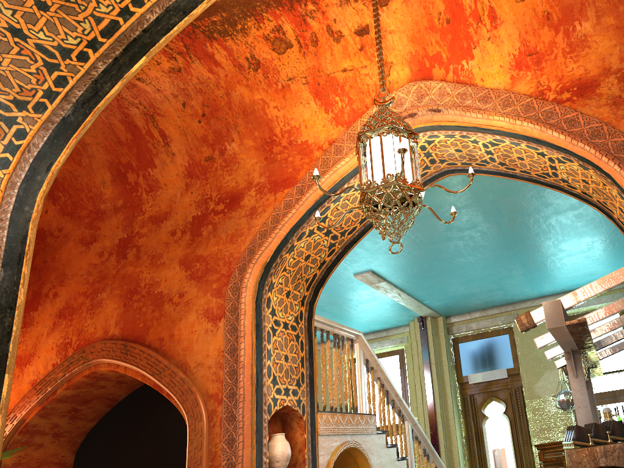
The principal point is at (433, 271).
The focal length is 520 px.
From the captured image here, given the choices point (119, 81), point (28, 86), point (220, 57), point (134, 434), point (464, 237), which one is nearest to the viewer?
point (28, 86)

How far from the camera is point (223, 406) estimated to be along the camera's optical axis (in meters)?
4.80

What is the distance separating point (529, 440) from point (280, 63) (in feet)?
30.4

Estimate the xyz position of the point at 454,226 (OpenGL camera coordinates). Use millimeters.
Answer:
(240, 647, -7594)

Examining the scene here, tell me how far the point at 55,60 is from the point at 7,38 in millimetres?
234

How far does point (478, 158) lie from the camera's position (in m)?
5.51

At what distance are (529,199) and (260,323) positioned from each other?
3.84 metres

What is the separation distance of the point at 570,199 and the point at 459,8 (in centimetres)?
337

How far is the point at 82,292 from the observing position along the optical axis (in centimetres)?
586

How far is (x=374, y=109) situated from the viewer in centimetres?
498

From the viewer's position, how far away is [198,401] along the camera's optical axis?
488 centimetres

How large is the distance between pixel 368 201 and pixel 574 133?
6.28ft

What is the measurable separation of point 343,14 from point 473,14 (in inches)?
45.9

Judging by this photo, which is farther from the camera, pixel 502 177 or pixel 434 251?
pixel 434 251

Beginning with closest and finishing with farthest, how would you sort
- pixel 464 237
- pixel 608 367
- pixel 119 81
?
pixel 119 81 < pixel 464 237 < pixel 608 367

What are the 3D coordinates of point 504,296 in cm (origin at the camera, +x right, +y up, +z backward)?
(151, -56, -1151)

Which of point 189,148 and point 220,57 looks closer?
point 220,57

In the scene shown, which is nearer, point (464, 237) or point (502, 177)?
point (502, 177)

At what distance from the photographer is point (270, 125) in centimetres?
533

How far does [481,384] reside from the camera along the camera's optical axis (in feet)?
39.9

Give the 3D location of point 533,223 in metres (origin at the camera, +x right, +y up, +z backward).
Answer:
(1.45, 0.72, -7.87)

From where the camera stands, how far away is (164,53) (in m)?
4.91

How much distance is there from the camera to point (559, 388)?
11355 millimetres
